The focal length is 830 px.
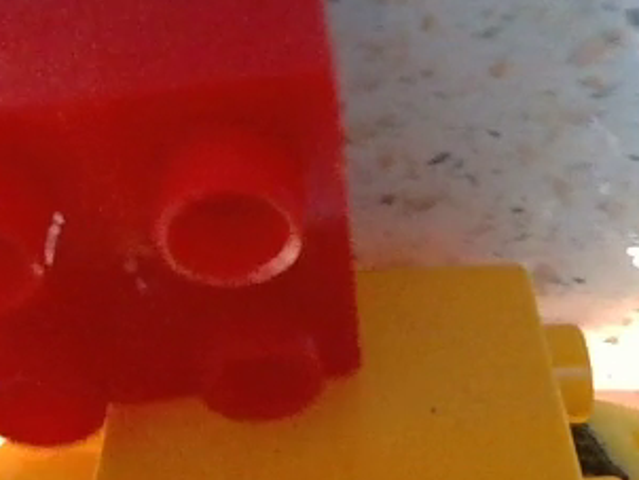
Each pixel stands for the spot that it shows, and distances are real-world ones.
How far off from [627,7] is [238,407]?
47 mm

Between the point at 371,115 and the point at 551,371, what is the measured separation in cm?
2.9

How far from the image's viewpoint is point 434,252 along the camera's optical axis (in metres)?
0.090

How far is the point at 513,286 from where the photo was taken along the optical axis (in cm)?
8.8

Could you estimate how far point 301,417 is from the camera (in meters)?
0.074

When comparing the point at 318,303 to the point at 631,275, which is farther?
the point at 631,275

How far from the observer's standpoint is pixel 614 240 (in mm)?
91

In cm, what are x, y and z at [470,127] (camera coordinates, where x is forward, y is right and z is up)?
(7.7, 1.4, 1.1)

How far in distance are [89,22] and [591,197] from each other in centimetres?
5.4

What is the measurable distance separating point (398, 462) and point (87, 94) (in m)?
0.039

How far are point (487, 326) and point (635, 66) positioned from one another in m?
0.029

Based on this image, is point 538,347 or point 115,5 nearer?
point 115,5

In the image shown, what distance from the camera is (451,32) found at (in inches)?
2.74

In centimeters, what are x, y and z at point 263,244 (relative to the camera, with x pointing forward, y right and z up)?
(5.5, -0.4, 0.0)

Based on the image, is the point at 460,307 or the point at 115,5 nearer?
the point at 115,5

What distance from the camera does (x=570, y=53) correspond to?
0.236ft

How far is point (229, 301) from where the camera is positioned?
0.213ft

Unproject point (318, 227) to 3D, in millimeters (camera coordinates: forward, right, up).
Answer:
(61, 0, 1)

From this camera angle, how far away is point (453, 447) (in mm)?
71

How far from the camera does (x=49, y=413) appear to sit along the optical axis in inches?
2.67
